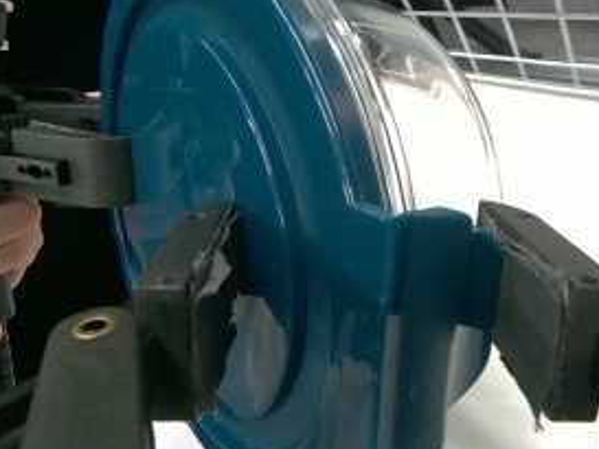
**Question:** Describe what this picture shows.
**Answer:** A clear, round container with a blue lid is tipped on its side among dark gripper jaws, above a bright white surface.

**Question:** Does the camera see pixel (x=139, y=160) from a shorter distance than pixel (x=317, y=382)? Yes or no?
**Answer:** no

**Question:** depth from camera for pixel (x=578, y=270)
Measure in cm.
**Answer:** 6.9 cm

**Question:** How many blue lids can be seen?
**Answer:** There is one blue lid.

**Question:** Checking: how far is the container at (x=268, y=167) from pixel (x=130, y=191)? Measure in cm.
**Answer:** 10.4 cm

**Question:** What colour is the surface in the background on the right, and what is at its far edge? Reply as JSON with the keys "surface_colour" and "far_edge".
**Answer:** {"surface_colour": "white", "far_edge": "a white wire grid"}

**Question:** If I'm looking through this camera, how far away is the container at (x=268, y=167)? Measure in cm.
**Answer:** 8.6 cm

